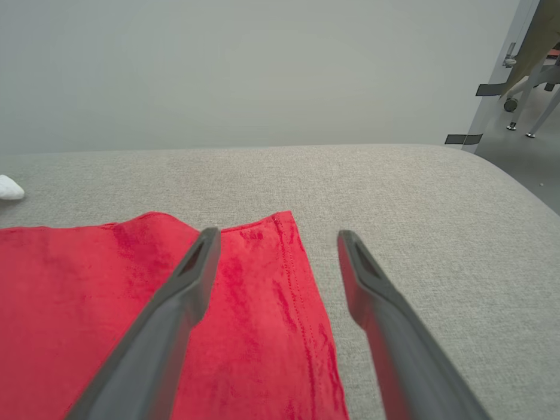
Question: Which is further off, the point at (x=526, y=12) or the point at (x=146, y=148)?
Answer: the point at (x=146, y=148)

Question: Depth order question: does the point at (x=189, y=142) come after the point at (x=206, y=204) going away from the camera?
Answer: yep

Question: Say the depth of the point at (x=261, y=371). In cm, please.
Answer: 15.5 centimetres

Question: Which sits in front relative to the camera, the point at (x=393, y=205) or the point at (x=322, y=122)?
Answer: the point at (x=393, y=205)

